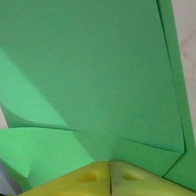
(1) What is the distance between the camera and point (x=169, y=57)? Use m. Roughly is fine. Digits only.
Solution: 0.06
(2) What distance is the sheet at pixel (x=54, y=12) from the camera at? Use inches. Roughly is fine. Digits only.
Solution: 3
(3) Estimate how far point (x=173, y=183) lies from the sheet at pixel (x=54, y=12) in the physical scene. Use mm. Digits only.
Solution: 56
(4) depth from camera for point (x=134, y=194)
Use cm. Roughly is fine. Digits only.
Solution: 7
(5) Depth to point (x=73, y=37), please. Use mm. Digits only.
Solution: 85
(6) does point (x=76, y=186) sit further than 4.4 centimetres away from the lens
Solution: yep
